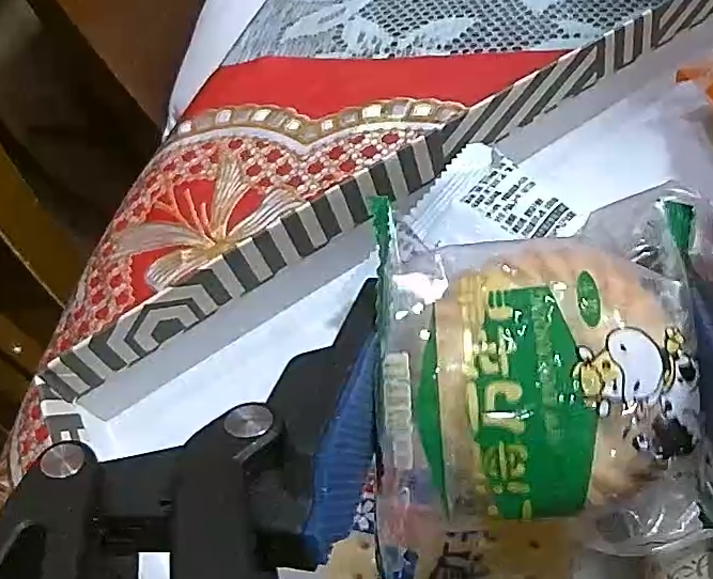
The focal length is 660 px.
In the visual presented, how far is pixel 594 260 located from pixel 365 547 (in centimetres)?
7.2

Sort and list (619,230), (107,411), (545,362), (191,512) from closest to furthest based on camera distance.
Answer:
(191,512), (545,362), (619,230), (107,411)

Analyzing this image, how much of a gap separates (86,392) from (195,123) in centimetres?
15.1

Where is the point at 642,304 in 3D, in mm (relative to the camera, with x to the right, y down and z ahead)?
(47, 4, 102)

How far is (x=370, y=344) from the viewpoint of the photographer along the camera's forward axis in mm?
105

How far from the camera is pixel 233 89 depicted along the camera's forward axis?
1.015ft

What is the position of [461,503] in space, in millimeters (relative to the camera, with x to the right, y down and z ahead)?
(15, 34, 100)

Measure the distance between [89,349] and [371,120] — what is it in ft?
0.486

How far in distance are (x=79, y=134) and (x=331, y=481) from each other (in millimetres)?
782

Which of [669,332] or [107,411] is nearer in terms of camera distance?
[669,332]

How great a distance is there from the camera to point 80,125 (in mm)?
758

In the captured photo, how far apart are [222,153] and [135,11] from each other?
0.468 m

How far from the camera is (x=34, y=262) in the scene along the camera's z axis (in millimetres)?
708

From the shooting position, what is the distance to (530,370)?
9.9 centimetres

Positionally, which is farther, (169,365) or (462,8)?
(462,8)

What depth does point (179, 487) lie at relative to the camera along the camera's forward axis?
0.262ft

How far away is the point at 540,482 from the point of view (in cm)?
9.6

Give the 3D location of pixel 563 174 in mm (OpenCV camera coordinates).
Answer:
(72, -40, 220)

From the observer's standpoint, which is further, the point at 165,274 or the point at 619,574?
the point at 165,274

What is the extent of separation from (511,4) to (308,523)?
0.301 m

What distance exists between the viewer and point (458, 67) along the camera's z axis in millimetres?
281

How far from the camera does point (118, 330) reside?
0.188 metres

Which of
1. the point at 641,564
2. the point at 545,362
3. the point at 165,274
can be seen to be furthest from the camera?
the point at 165,274
